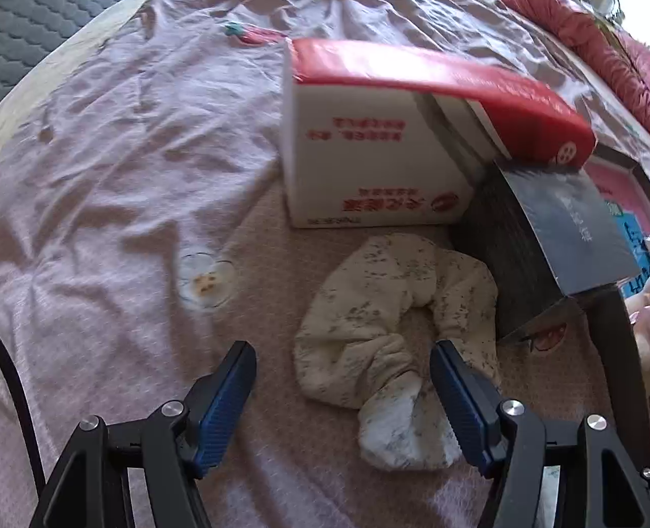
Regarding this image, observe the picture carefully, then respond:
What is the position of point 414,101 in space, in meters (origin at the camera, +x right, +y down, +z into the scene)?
(0.034, -0.063, 0.105)

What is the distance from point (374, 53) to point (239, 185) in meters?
0.099

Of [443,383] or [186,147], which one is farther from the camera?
[186,147]

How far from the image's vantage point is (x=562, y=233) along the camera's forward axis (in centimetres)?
10.5

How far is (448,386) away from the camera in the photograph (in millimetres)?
91

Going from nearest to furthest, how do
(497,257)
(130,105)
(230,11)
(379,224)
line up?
(497,257) < (379,224) < (130,105) < (230,11)

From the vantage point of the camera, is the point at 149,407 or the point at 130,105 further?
the point at 130,105

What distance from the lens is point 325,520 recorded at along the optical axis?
0.092 m

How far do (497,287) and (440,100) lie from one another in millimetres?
91

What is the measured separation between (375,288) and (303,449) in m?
0.074

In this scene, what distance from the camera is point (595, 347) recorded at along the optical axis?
13.7cm

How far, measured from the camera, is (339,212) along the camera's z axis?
149 mm

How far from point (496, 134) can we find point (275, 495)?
0.590 ft

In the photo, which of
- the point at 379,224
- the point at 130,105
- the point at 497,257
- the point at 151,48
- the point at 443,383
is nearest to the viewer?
the point at 443,383

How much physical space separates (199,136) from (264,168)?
0.178 ft

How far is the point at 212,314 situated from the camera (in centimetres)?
12.6

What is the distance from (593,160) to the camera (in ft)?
0.722

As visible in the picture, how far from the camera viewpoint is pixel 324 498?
0.097 m

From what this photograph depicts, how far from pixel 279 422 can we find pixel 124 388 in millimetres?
69

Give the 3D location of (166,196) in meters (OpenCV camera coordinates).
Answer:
(-0.090, -0.038, 0.157)

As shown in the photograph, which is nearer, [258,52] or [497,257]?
[497,257]

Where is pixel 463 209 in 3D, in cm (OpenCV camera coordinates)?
(7.5, -3.0, 15.6)

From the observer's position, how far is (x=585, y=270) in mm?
96
